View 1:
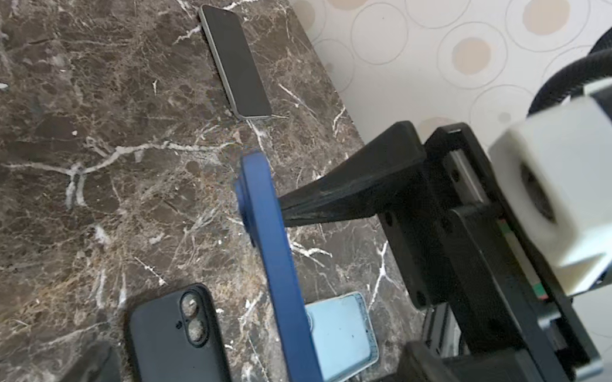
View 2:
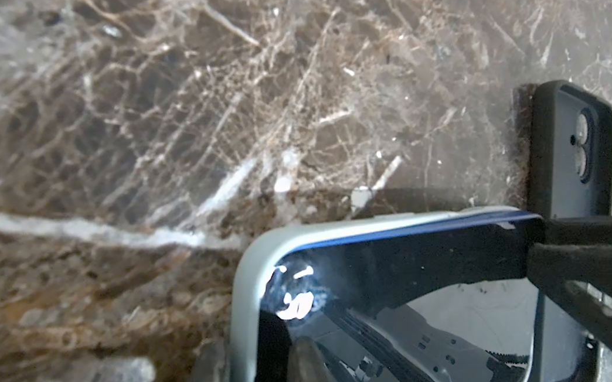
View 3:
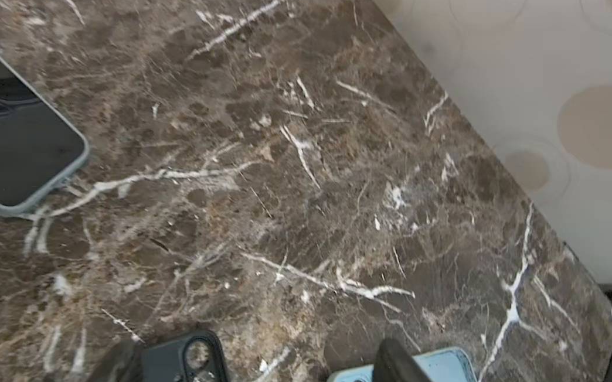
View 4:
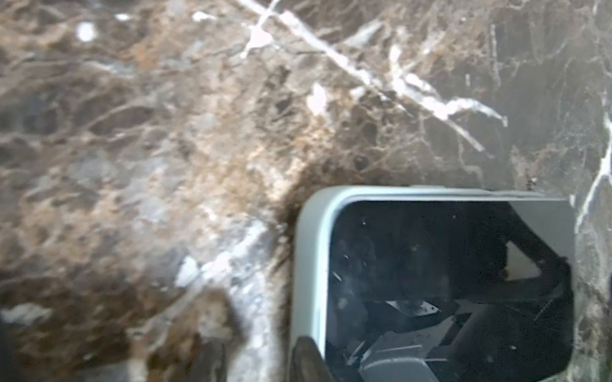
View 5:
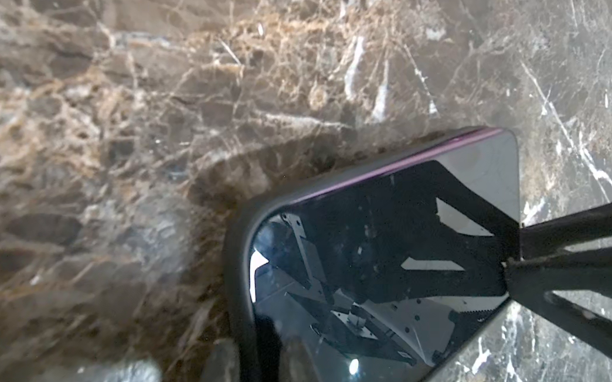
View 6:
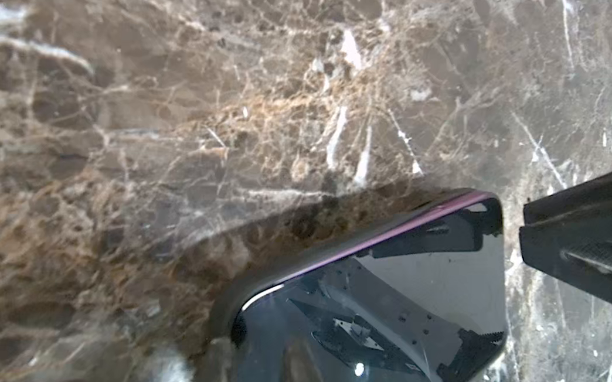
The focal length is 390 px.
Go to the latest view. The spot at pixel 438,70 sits 0.20 m from the camera.
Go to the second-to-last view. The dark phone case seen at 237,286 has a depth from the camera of 0.10 m.
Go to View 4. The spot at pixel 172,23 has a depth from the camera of 0.09 m.
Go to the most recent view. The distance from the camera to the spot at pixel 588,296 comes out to 0.30 m.
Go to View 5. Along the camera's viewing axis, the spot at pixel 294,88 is 0.12 m out.
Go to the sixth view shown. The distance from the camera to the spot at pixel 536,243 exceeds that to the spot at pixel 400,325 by 0.04 m.
